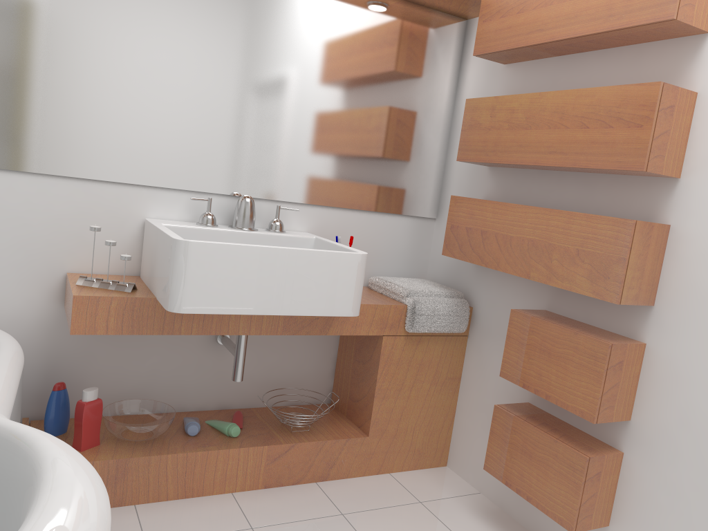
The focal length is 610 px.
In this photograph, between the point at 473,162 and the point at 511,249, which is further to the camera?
the point at 473,162

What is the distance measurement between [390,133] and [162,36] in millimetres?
987

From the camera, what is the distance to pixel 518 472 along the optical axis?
2.06m

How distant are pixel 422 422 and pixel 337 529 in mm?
639

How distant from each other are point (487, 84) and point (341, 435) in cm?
156

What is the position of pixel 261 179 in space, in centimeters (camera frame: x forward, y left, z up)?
(240, 36, 34)

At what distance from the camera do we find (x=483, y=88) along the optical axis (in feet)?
8.48

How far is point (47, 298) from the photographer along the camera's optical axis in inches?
84.0

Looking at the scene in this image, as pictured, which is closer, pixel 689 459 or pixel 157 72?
pixel 689 459

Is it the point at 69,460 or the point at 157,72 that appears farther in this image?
the point at 157,72

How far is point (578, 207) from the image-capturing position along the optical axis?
210 centimetres

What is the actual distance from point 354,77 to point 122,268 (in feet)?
3.88

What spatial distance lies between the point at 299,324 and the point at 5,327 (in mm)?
998

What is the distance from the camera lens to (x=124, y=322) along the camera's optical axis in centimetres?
192

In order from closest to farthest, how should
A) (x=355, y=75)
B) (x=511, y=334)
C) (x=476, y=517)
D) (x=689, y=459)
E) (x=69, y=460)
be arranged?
(x=69, y=460) < (x=689, y=459) < (x=511, y=334) < (x=476, y=517) < (x=355, y=75)

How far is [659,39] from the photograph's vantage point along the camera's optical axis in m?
1.85

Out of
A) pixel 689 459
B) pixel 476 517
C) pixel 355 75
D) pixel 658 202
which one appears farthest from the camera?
pixel 355 75

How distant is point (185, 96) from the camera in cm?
222

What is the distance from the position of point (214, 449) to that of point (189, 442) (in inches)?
3.8

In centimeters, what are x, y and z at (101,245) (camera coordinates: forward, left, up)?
(218, 90, 7)

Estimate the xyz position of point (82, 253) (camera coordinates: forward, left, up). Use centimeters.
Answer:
(216, 96, 4)

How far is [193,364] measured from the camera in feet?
7.95

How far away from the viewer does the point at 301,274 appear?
196cm
